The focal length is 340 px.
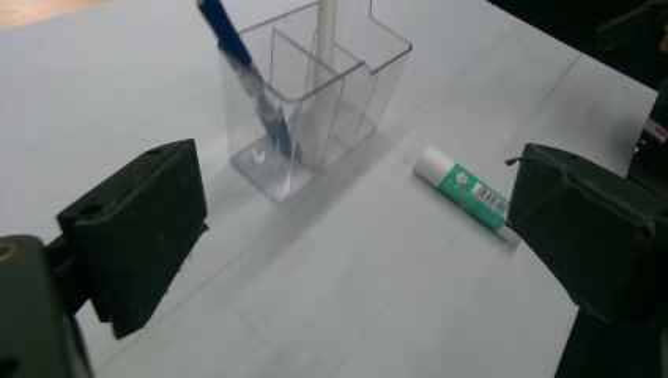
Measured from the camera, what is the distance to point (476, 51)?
42.7cm

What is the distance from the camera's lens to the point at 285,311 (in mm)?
211

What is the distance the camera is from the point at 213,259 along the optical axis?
8.68 inches

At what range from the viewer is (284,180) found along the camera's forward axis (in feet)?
0.776

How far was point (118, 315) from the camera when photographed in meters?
0.067

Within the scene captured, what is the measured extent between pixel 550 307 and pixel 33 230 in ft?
1.146

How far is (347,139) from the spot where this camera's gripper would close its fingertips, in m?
0.163

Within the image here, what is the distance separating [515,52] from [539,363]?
15.01 inches

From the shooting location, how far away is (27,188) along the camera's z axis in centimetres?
22.3

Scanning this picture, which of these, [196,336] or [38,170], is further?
[38,170]

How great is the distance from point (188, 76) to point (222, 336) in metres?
0.228

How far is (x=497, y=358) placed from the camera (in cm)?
21.8

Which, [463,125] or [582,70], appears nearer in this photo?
[463,125]

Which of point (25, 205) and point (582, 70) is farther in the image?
point (582, 70)

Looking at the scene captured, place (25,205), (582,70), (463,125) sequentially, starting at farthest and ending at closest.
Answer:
(582,70) > (463,125) > (25,205)

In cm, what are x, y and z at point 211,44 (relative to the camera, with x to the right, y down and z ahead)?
(-12.2, -14.4, 33.9)

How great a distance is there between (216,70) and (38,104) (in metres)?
0.139

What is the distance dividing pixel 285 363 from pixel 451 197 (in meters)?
0.180

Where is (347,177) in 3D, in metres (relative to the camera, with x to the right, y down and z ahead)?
(0.011, -0.010, 0.278)

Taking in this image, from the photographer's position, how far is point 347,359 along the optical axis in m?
0.202

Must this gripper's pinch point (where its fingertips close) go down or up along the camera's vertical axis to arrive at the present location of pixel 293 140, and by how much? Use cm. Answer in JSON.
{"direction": "up", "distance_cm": 2.3}

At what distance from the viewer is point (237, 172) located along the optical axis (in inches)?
10.29

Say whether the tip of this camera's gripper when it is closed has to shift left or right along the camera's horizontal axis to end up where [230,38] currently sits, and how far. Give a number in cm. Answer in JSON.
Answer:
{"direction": "left", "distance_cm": 5.9}

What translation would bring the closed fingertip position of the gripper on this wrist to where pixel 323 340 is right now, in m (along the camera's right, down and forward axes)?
(-0.011, 0.096, 0.097)

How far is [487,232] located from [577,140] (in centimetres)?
18.6

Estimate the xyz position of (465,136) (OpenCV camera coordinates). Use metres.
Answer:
(0.128, -0.052, 0.333)

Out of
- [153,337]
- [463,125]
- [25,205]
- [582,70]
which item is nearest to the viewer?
[153,337]
